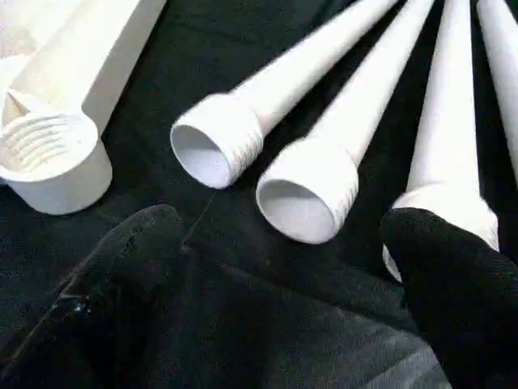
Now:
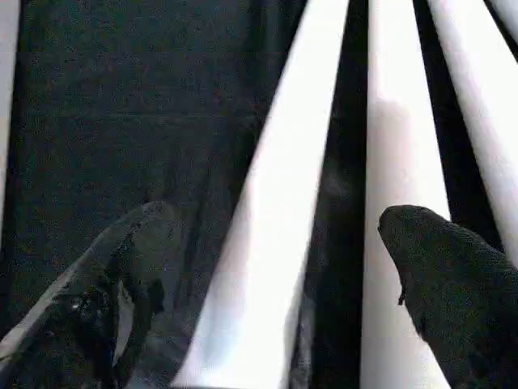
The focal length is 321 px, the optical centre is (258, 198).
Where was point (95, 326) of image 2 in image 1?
on the gripper
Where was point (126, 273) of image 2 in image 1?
on the gripper
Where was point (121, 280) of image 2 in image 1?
on the gripper
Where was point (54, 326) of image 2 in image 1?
on the gripper
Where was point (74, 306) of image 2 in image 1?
on the gripper
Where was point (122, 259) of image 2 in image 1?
on the gripper
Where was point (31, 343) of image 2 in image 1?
on the gripper
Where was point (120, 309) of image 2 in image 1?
on the gripper
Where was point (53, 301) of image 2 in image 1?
on the gripper
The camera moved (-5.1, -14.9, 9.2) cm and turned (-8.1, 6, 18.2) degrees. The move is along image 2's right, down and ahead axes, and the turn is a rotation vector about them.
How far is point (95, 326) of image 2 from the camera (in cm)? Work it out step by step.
In image 1: it moves with the camera, so can't triangulate
Estimated depth ≈ 6.1 cm
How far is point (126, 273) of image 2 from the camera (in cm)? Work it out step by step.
In image 1: it moves with the camera, so can't triangulate
Estimated depth ≈ 7.2 cm
